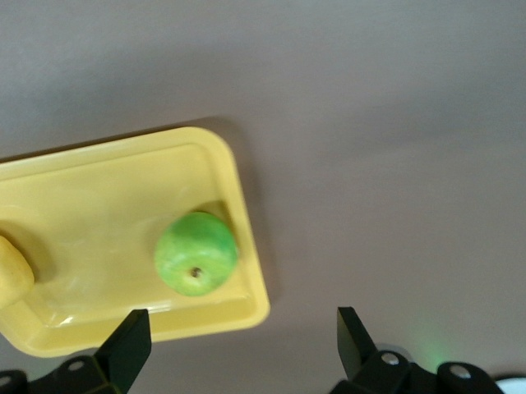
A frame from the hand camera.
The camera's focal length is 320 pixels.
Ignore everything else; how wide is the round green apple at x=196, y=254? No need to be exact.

8 cm.

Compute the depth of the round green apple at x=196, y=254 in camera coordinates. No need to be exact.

29 cm.

